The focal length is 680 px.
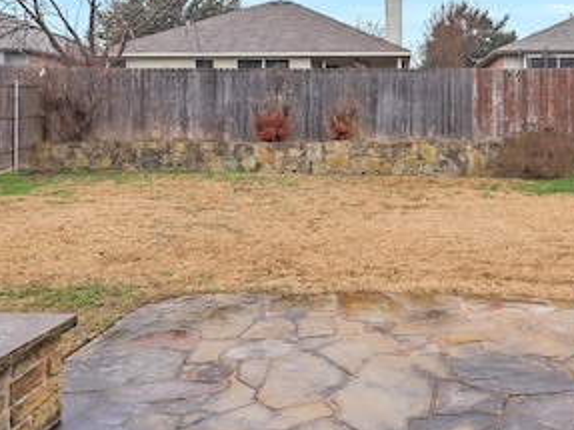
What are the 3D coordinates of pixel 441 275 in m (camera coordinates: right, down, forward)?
(1.18, 0.45, 5.14)

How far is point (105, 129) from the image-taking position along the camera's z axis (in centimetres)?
1327

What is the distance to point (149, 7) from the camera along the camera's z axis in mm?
28156

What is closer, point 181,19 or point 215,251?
point 215,251

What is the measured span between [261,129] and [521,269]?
7.79 metres

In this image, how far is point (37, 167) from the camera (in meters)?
13.1

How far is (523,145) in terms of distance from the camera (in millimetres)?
11130

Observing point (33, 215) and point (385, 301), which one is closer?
point (385, 301)

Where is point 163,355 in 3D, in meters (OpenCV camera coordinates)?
(-0.60, 0.68, 3.64)

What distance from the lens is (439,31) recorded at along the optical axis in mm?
25937

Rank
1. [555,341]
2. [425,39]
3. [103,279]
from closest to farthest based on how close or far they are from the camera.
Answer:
[555,341], [103,279], [425,39]

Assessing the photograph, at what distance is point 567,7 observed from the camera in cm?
2487

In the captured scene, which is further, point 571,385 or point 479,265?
point 479,265

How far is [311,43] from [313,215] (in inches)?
412

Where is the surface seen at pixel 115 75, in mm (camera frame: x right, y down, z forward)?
(-3160, -2658, 13038)

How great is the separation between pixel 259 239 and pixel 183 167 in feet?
20.9

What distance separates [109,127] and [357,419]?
37.1 ft

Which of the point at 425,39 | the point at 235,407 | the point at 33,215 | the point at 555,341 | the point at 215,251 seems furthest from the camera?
the point at 425,39

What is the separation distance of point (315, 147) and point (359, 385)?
9298mm

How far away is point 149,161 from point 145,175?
28.1 inches

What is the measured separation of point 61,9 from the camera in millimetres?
15583

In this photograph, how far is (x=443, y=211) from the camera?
825 cm

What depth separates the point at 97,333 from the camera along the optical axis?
4.07m
